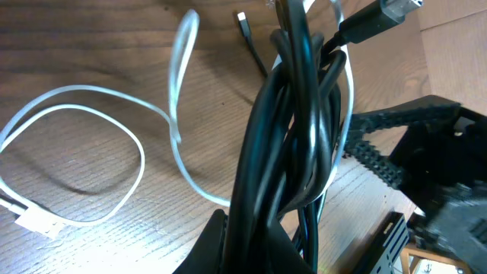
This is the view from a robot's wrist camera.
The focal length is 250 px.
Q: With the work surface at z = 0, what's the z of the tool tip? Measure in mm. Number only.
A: 149
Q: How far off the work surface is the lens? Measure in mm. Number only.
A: 227
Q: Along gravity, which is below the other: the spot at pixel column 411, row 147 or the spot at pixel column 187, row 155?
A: spot at pixel column 187, row 155
